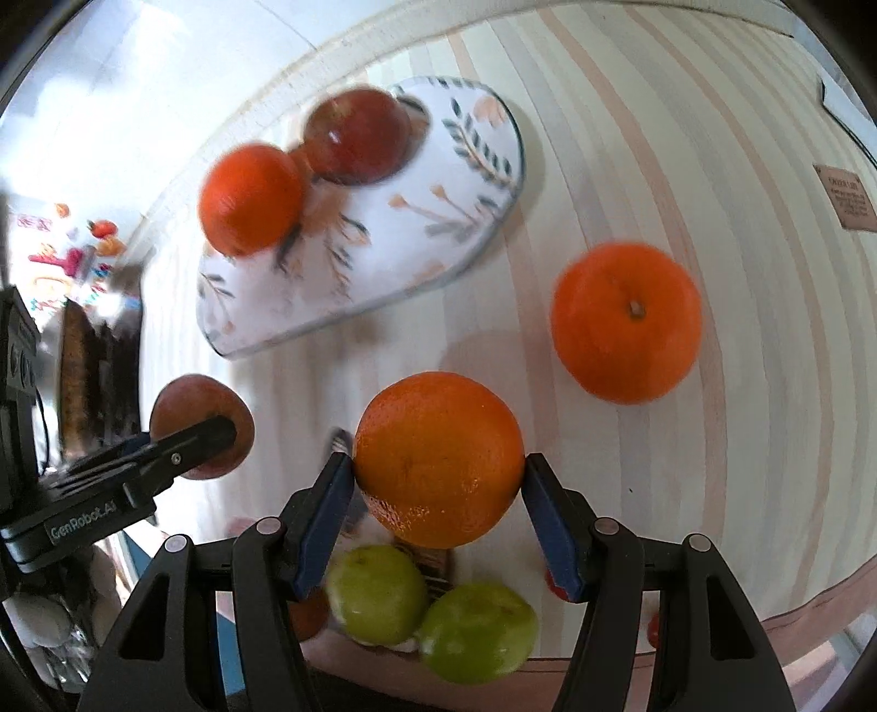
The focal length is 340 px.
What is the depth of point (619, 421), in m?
0.136
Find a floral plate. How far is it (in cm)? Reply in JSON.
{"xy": [370, 246], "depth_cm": 18.7}
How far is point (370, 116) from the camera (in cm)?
14.0
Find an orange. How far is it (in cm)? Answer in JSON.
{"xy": [439, 446], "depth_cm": 9.7}
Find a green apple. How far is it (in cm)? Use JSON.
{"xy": [476, 633], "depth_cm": 11.3}
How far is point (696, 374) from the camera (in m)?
0.121
